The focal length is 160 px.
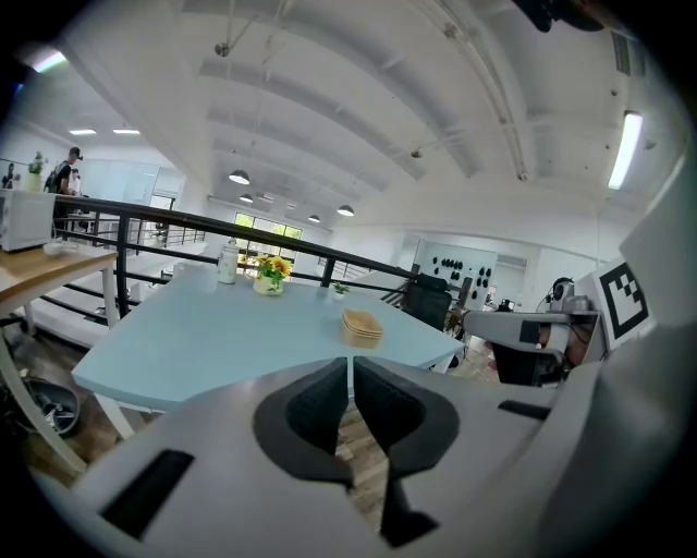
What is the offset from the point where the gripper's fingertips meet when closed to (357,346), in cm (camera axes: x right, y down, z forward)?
(1.9, 14.6, 36.2)

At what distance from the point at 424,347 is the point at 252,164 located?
6.210 metres

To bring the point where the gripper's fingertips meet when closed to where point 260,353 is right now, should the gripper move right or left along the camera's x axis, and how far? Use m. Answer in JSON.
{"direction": "left", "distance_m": 0.199}

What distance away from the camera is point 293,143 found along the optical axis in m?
3.426

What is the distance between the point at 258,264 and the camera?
2.062 ft

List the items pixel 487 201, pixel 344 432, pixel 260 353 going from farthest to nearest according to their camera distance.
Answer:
pixel 487 201
pixel 344 432
pixel 260 353

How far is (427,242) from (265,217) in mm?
6320

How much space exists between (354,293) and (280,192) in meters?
6.114

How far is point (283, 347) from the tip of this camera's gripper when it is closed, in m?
0.326

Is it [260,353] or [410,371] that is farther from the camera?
[260,353]

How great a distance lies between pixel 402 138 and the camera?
9.252 feet

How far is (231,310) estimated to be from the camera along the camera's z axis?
0.444 metres

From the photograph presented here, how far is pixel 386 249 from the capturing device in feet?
16.570

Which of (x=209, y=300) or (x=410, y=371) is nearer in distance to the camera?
(x=410, y=371)

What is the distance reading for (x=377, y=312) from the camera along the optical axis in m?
0.882

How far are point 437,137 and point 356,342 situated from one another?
3.747 meters

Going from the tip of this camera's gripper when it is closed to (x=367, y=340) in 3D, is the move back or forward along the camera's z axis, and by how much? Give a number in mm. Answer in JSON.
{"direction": "forward", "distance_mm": 364}

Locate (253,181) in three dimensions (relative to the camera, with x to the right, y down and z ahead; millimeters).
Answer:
(-3380, -3479, 4880)

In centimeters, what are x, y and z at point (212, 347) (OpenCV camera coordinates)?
(-28.3, 14.1, 27.3)

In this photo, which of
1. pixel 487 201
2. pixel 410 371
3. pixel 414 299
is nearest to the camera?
pixel 410 371

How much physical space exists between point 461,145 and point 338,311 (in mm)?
3835

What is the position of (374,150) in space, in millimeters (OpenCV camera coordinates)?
(629, -3174, 3449)

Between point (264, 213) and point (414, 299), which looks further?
point (264, 213)

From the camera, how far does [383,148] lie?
3.288 m

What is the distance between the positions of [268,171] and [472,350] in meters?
7.300

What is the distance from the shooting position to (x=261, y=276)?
2.000ft

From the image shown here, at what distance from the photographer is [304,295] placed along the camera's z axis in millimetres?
801
